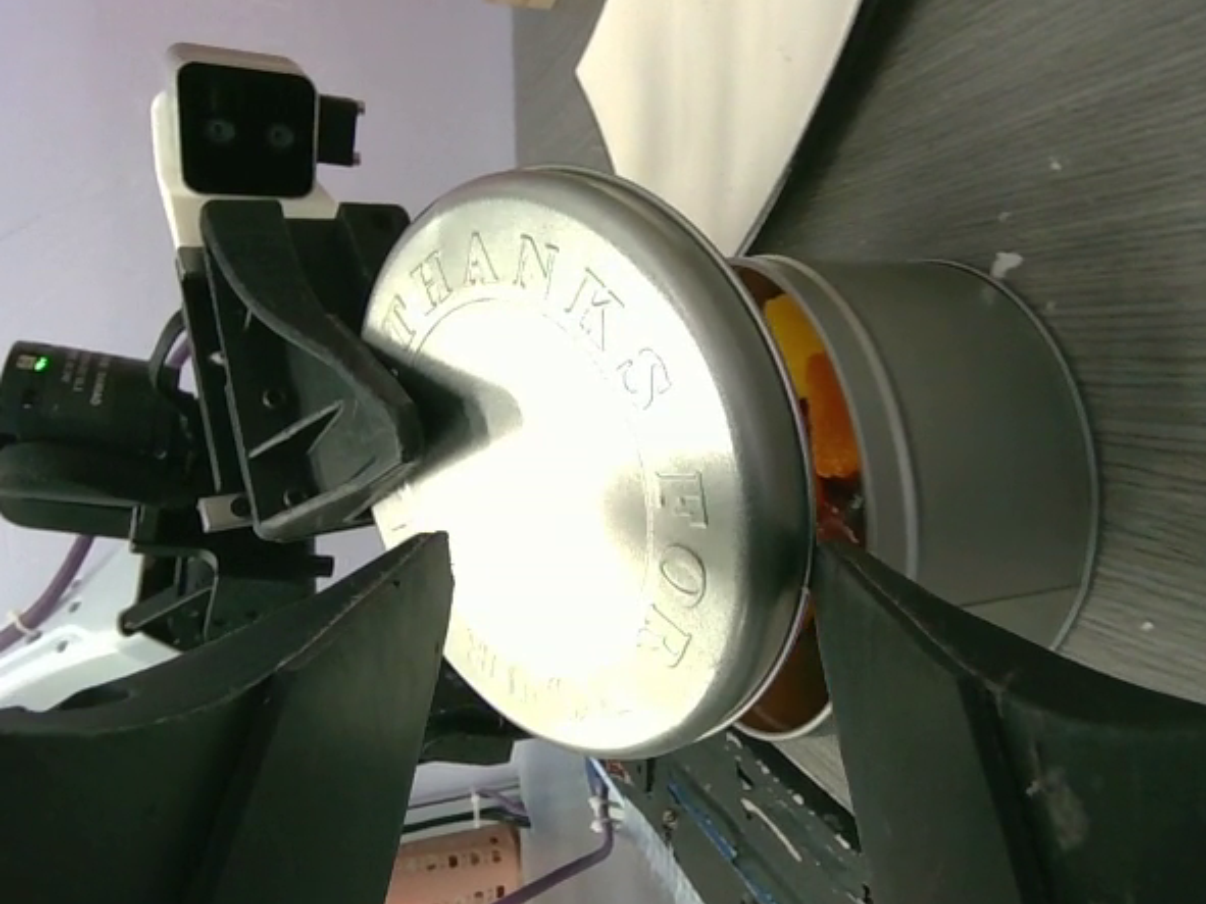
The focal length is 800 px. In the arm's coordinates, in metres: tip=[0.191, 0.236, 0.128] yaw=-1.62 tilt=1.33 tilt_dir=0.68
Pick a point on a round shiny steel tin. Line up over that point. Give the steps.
Round shiny steel tin: pixel (615, 484)
Going straight down, the gripper lands at: (917, 534)
Gap right in the image ~ -0.005 m
Gap up in the image ~ 0.013 m
Image right, in the arm's axes = (cos(yaw), sin(yaw)) = (cos(-1.62), sin(-1.62)) = (-0.049, -0.999)
Image up, in the arm's axes = (-sin(yaw), cos(yaw)) = (0.999, -0.049)
Move = gap right * image right + gap up * image up = -0.005 * (-0.049, -0.999) + 0.013 * (0.999, -0.049) = (0.013, 0.004) m
New position = tip + move = (0.191, 0.236) + (0.013, 0.004) = (0.204, 0.240) m
Length of the move = sqrt(0.013**2 + 0.004**2) = 0.014 m
Lined up before moving (within 0.02 m)? 0.014 < 0.02, so yes
